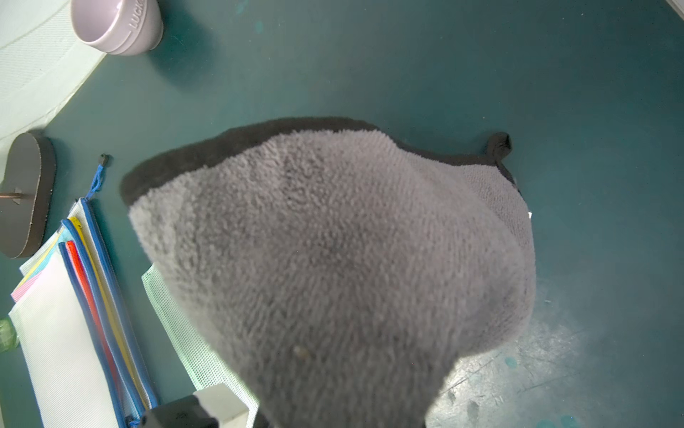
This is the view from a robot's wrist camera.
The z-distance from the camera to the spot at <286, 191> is 6.1 cm.
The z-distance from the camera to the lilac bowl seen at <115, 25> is 30.0 cm.
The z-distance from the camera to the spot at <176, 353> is 33.4 cm.
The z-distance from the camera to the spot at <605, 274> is 19.4 cm.
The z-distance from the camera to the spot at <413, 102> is 24.4 cm.
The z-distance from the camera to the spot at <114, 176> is 39.2 cm.
